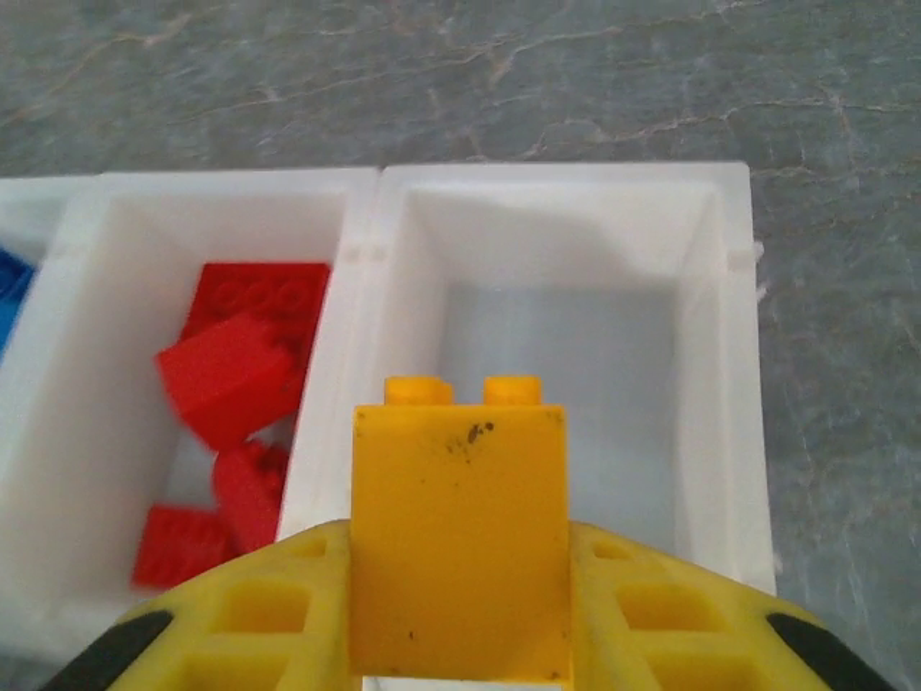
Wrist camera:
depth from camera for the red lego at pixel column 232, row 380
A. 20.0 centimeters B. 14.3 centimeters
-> A. 20.0 centimeters
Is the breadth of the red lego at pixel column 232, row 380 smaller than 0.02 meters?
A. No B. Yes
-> A. No
